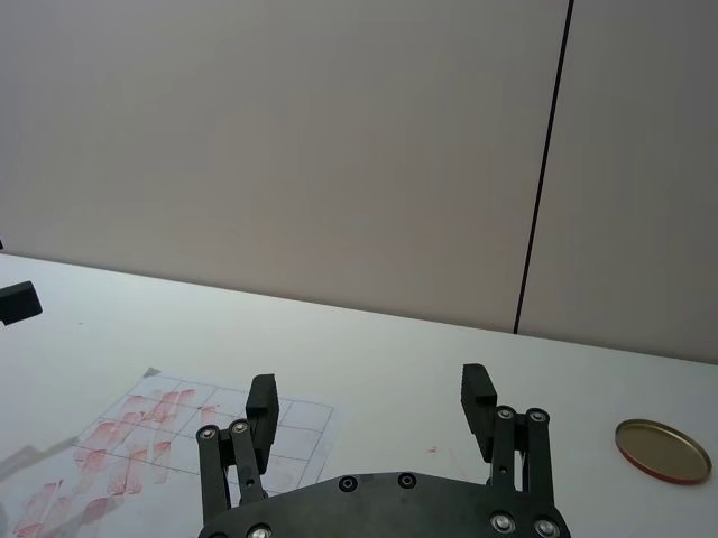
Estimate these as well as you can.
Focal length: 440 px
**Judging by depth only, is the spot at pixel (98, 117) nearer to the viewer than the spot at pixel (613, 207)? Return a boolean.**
false

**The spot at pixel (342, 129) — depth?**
499 millimeters

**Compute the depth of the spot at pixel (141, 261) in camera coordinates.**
646 millimeters

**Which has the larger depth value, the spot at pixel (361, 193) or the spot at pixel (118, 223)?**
the spot at pixel (118, 223)

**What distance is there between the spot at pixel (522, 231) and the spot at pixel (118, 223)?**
546 millimeters

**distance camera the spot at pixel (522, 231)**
489 millimeters

